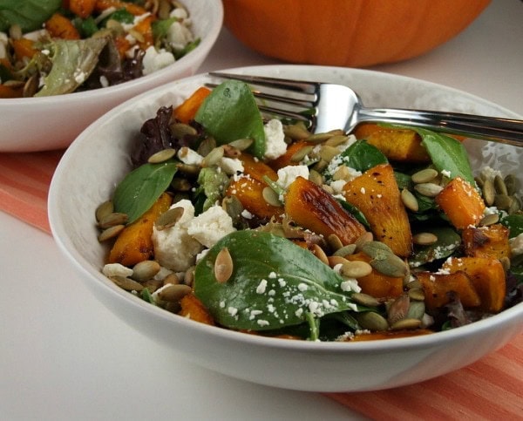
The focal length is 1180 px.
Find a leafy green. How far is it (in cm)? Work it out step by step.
Location: (268, 284)
Edge pixels: (194, 277), (349, 293)
Apparent size = sqrt((349 - 194)^2 + (293 - 277)^2) = 156 px
Physical size: about 5.1 cm
Distance from the camera = focal length * physical size / apparent size = 1180 * 5.1 / 156 = 38.6 cm
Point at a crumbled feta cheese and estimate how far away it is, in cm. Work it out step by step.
Location: (177, 241)
Edge pixels: (172, 269), (185, 199)
Apparent size = sqrt((185 - 172)^2 + (269 - 199)^2) = 71 px
Physical size: about 2.6 cm
Distance from the camera = focal length * physical size / apparent size = 1180 * 2.6 / 71 = 43.2 cm
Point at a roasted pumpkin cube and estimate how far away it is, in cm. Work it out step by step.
Location: (382, 207)
Edge pixels: (363, 173), (407, 255)
Apparent size = sqrt((407 - 363)^2 + (255 - 173)^2) = 93 px
Physical size: about 3.4 cm
Distance from the camera = focal length * physical size / apparent size = 1180 * 3.4 / 93 = 43.1 cm
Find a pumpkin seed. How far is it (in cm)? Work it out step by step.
Location: (223, 266)
Edge pixels: (222, 282), (225, 247)
Apparent size = sqrt((225 - 222)^2 + (282 - 247)^2) = 35 px
Physical size: about 1.2 cm
Distance from the camera = focal length * physical size / apparent size = 1180 * 1.2 / 35 = 40.5 cm
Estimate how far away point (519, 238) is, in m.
0.42
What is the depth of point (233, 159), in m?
0.46
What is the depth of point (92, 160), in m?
0.46
